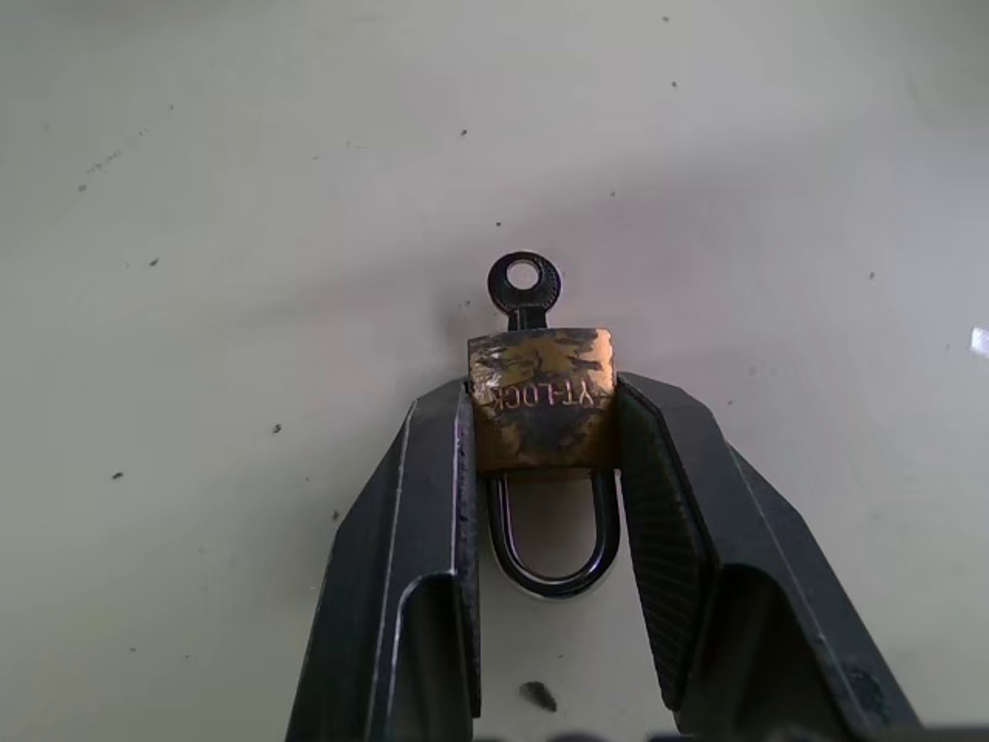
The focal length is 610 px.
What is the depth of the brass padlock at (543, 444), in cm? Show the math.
Real size ~ 5.3 cm
Opposite edges: (537, 255), (548, 598)
Size in the image = sqrt((548 - 537)**2 + (598 - 255)**2) = 343 px
Distance from the camera = focal length * real size / size in the image = 610 * 5.3 / 343 = 9.4 cm
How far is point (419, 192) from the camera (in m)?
0.12
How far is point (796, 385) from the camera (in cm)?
10.9
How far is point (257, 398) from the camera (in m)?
0.11
